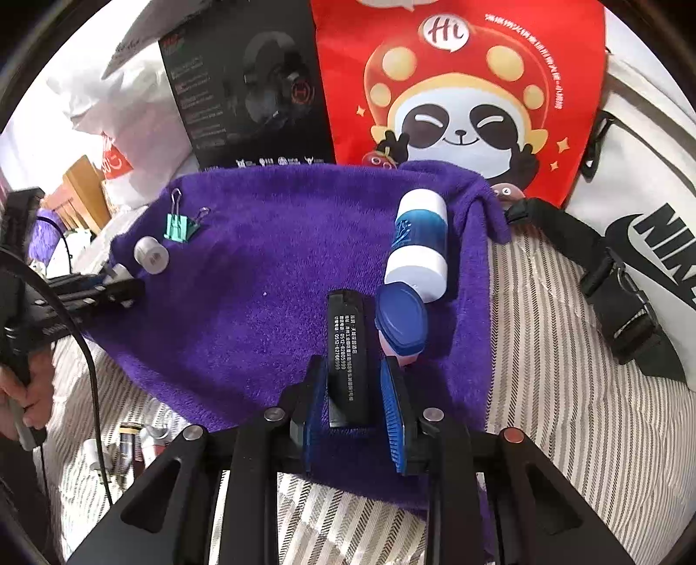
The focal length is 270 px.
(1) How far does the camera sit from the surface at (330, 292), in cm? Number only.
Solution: 16.0
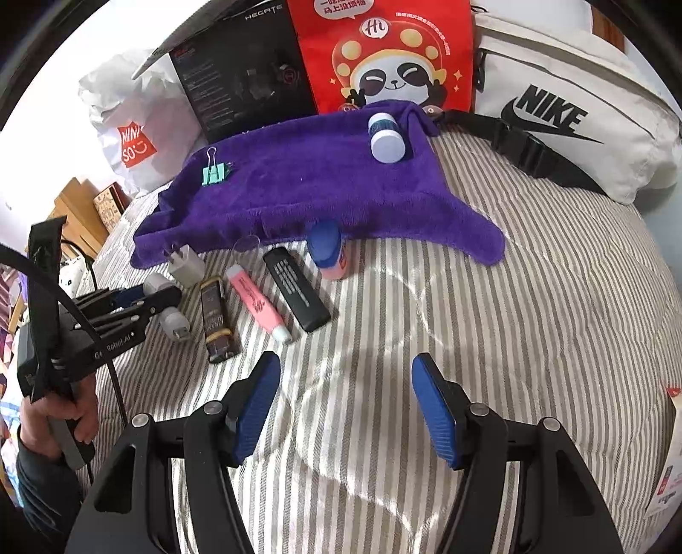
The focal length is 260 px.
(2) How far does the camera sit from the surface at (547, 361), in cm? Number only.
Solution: 12.9
